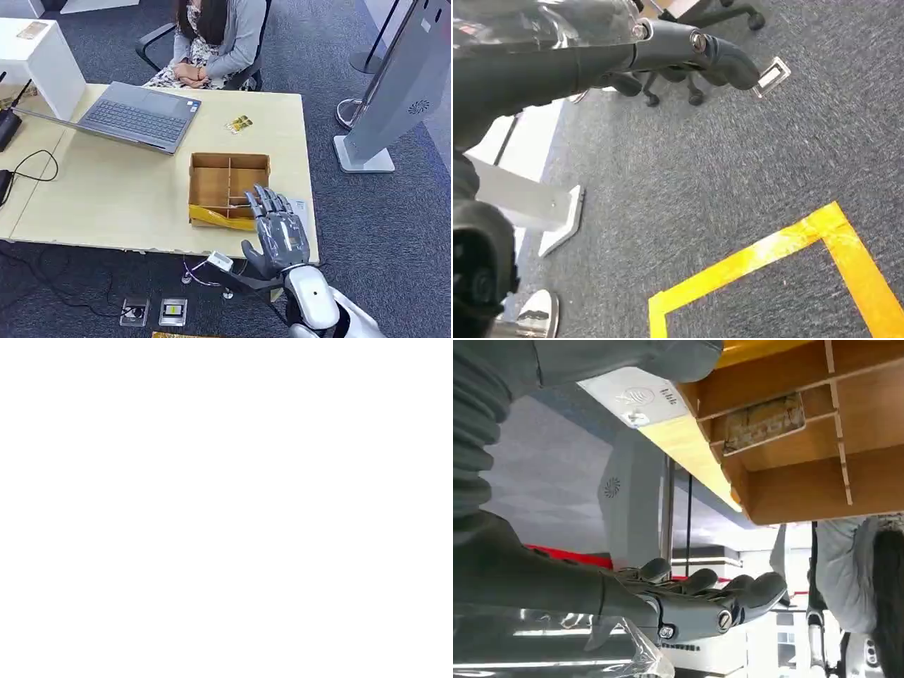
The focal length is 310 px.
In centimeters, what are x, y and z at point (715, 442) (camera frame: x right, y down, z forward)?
(3.0, -5.3, 24.3)

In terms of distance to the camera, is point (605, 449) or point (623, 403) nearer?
point (623, 403)

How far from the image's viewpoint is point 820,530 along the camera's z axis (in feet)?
2.838

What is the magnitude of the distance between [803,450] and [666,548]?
1383 millimetres

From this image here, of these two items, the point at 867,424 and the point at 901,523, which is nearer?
the point at 867,424

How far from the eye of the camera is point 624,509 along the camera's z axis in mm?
1268

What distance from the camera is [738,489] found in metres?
0.291

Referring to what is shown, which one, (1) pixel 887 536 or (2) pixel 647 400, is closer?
(2) pixel 647 400

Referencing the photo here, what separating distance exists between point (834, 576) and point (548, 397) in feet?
4.971

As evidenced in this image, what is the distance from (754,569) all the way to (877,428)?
5.759m

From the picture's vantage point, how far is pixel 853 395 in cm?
22.7

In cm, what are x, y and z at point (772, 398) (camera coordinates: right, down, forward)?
(6.3, -7.4, 20.1)

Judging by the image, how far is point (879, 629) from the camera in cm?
75.3

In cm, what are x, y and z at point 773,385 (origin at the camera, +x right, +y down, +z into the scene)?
(6.4, -8.4, 20.2)

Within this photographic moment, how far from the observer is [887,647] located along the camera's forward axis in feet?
2.402

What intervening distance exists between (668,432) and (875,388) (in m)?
0.250

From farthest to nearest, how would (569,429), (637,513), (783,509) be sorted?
(569,429) → (637,513) → (783,509)

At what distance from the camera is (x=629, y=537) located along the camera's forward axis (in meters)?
1.223

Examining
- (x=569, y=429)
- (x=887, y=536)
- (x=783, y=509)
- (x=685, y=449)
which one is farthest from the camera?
(x=569, y=429)

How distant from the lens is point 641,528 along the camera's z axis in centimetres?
128.7

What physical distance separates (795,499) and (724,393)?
0.419 ft

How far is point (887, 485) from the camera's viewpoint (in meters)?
0.251

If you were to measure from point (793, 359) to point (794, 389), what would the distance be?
0.085ft
